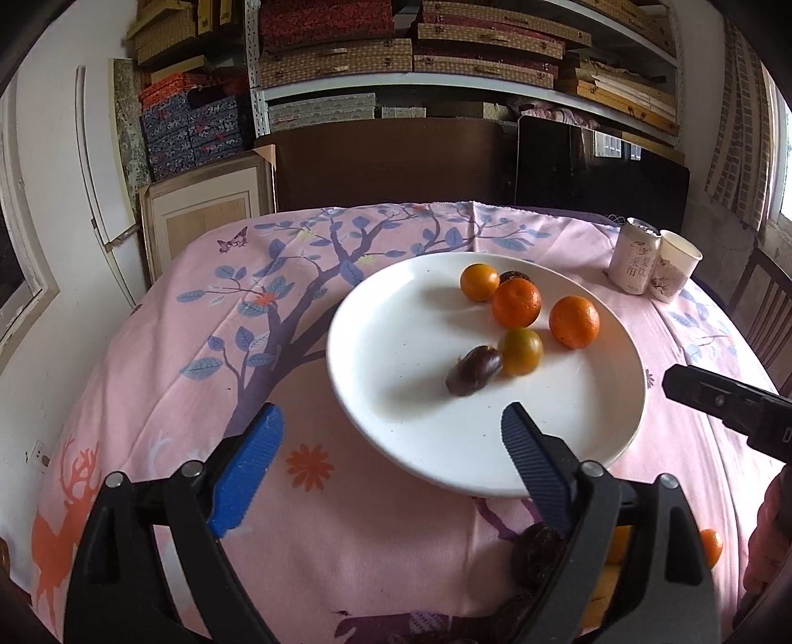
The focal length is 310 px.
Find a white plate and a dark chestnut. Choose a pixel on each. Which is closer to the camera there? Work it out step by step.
White plate: pixel (397, 334), depth: about 26.1 cm
Dark chestnut: pixel (474, 370), depth: about 20.0 cm
Compare the depths: 20.0 < 26.1
Answer: dark chestnut
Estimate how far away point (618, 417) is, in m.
0.17
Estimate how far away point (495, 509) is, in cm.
15.1
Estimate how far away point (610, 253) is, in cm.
39.1
